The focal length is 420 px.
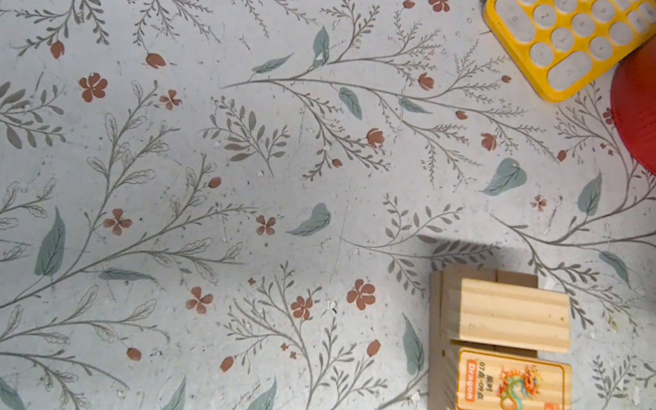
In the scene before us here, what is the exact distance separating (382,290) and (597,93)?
209 mm

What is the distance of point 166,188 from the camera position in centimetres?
24.6

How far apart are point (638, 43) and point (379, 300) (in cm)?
25.0

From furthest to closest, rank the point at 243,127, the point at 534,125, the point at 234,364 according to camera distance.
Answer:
the point at 534,125 > the point at 243,127 > the point at 234,364

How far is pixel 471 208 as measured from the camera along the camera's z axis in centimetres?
27.6

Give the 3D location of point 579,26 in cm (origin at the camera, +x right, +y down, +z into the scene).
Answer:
(17.3, -11.4, 30.6)

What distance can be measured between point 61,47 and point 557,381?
0.327m

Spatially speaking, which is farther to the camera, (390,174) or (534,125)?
(534,125)

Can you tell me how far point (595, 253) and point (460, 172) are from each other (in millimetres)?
101

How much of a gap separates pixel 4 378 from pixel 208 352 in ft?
0.338

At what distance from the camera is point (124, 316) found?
22.7 cm

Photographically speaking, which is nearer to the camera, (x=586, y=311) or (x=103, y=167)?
(x=103, y=167)

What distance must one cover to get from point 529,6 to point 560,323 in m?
0.205

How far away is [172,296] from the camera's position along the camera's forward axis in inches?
9.18

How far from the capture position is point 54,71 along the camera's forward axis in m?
0.251

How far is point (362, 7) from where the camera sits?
0.975 feet

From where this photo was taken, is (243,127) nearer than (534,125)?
Yes

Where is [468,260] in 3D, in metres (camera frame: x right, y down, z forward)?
(0.087, 0.033, 0.268)

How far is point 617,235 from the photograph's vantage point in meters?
0.289

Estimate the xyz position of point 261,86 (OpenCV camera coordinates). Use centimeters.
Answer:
(-4.2, -7.0, 27.2)

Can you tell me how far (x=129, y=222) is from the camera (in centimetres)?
23.9

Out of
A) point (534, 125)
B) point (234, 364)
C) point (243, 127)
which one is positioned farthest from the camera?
point (534, 125)

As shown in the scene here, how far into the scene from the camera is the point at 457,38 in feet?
0.997
